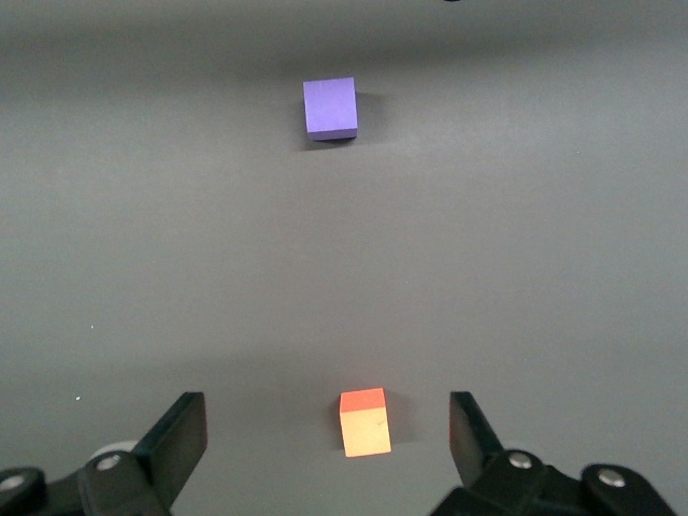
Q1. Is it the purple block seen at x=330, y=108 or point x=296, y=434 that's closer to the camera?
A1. the purple block seen at x=330, y=108

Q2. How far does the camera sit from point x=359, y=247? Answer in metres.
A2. 0.576 metres

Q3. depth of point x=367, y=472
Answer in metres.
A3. 0.612 metres

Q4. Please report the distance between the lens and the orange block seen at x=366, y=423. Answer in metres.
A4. 0.544 metres

